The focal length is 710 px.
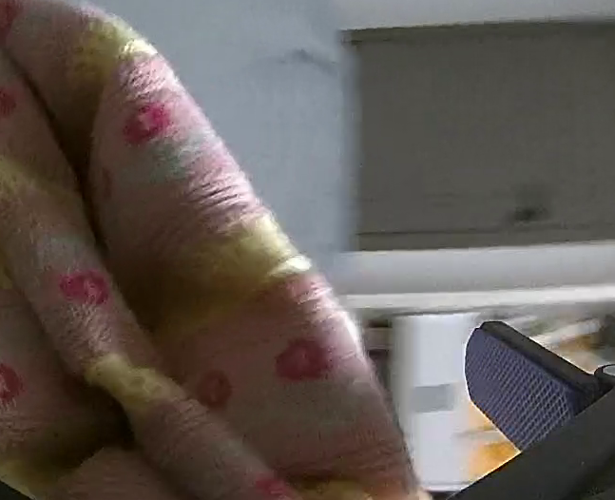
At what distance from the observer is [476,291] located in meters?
2.21

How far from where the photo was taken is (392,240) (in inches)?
99.33

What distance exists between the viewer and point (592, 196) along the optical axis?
2.45m

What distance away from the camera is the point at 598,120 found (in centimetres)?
251.3

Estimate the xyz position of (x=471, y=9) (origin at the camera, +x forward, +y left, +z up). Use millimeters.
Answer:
(2587, -649, 909)

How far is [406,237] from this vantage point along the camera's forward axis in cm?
251.6

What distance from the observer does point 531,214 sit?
8.071ft

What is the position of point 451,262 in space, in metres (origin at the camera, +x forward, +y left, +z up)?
(2.331, -0.478, -0.048)

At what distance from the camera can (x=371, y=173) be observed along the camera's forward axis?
102.09 inches

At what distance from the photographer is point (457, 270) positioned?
2.31 metres

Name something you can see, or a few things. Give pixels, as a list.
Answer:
- pink knitted cloth (88, 259)
